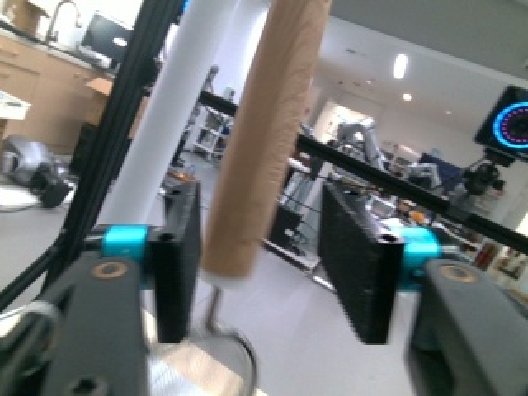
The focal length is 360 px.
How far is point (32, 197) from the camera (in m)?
2.084
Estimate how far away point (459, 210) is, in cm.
81.8
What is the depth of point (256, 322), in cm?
194.9
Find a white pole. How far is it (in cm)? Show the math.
Pixel: (183, 99)
Edges: (149, 103), (187, 119)
Size in the image = sqrt((187 - 149)^2 + (119 - 103)^2) = 41 px
Physical size: about 1.7 cm
Distance = focal length * physical size / size in the image = 360 * 1.7 / 41 = 14.9 cm
